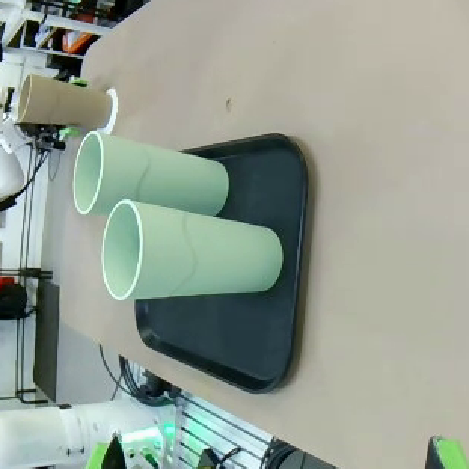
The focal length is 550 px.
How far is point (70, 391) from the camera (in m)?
3.64
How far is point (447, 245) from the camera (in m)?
0.39
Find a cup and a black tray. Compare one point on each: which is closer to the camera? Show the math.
Cup: at (162, 251), depth ≈ 44.1 cm
Black tray: at (236, 337), depth ≈ 59.9 cm
Compare the depths: 44.1 < 59.9
Closer to the camera: cup
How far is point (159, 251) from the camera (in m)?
0.44
